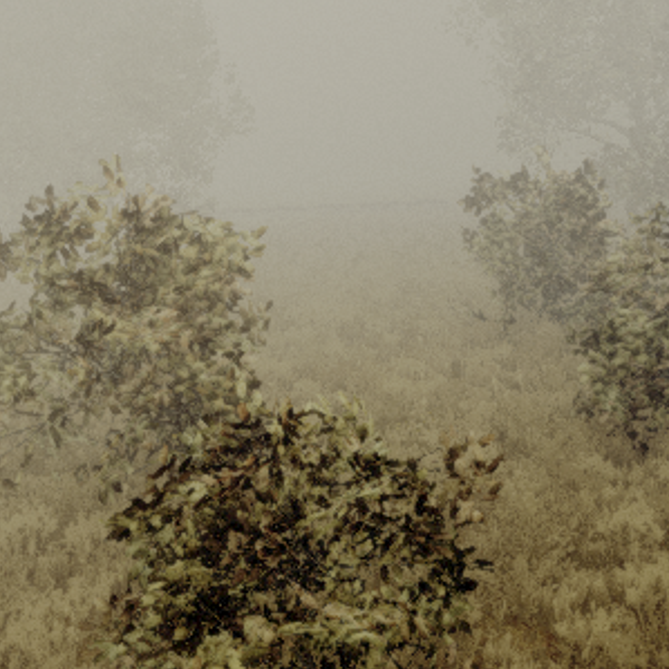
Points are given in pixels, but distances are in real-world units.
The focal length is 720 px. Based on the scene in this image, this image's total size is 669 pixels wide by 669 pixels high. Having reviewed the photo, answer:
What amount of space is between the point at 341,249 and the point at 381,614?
22.3 m

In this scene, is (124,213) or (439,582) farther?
(124,213)

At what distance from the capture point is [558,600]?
6.27 metres

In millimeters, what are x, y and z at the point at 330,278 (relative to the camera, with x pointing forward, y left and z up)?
(20856, 189, 1768)

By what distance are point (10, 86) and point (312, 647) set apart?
26.8m

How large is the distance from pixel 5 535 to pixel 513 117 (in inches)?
988

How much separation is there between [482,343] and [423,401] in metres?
4.40

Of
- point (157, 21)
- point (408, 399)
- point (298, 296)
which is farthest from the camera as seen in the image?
point (157, 21)

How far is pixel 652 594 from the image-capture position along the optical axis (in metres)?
6.07

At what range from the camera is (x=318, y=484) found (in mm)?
4356

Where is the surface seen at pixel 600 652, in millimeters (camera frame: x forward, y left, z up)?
(5829, -1902, -2213)

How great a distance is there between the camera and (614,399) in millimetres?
8810

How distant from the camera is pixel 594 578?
673cm

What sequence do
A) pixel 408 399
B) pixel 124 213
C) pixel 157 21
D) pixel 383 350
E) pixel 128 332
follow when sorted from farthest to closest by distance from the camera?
pixel 157 21 > pixel 383 350 > pixel 408 399 > pixel 128 332 > pixel 124 213

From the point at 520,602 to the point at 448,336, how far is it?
720cm

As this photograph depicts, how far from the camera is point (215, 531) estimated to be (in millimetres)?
3720

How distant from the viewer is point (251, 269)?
7514 millimetres

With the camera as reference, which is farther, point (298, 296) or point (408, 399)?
point (298, 296)

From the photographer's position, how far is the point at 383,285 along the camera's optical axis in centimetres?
1956

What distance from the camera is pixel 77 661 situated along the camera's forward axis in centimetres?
618

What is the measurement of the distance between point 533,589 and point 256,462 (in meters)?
3.61

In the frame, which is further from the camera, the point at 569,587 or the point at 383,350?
the point at 383,350

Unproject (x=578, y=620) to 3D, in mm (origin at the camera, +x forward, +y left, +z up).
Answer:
(5764, -1737, -1986)
